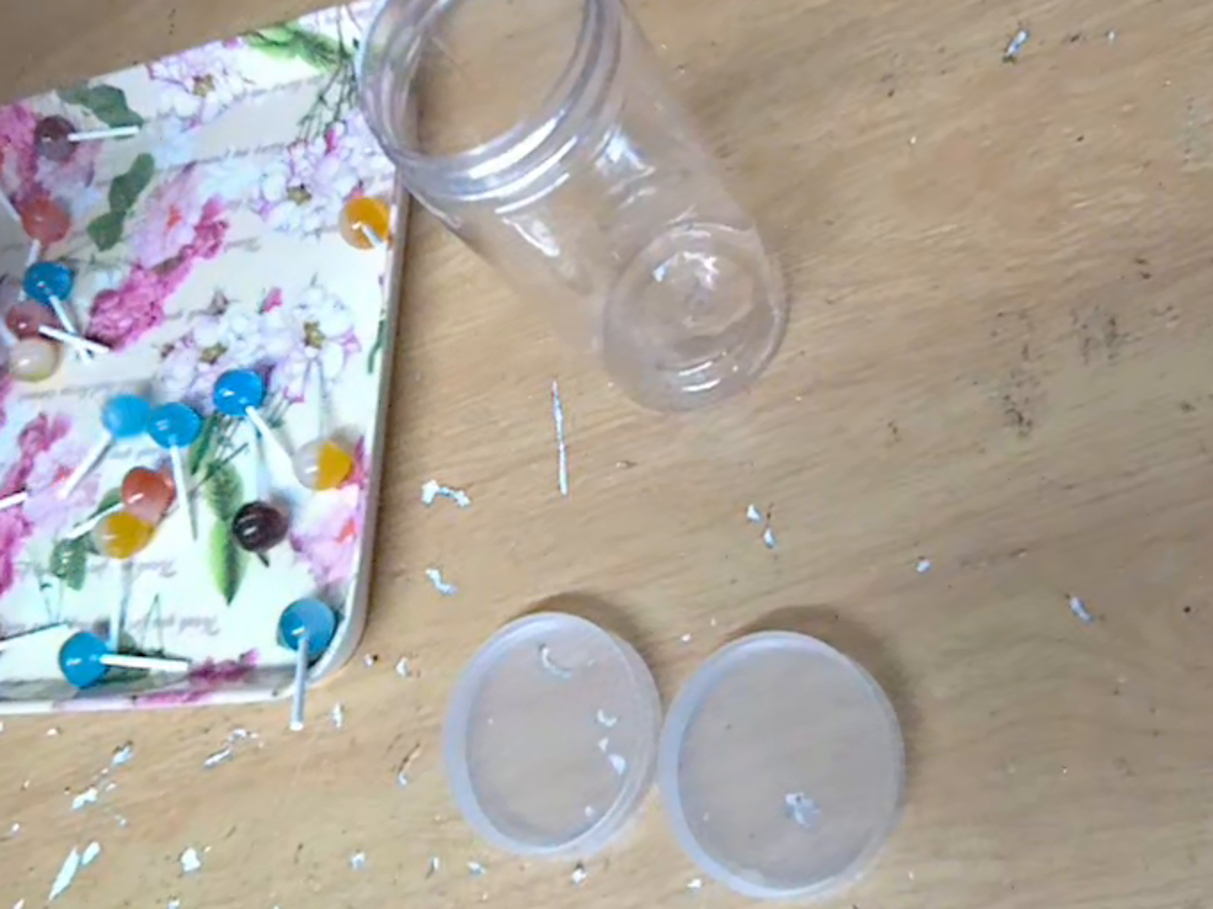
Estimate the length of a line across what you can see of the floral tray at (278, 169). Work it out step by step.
Physical size: about 22.0 cm
Edge pixels: (18, 101), (42, 712)
Size in pixels = sqrt((42 - 18)^2 + (712 - 101)^2) = 611 px
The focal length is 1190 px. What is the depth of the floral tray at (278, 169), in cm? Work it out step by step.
Distance from the camera = focal length * physical size / size in pixels = 1190 * 22.0 / 611 = 42.8 cm
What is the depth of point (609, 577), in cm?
30.8
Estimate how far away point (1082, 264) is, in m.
0.284
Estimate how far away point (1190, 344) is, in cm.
26.9
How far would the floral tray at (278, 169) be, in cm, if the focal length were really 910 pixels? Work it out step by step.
Distance from the camera = focal length * physical size / size in pixels = 910 * 22.0 / 611 = 32.8 cm
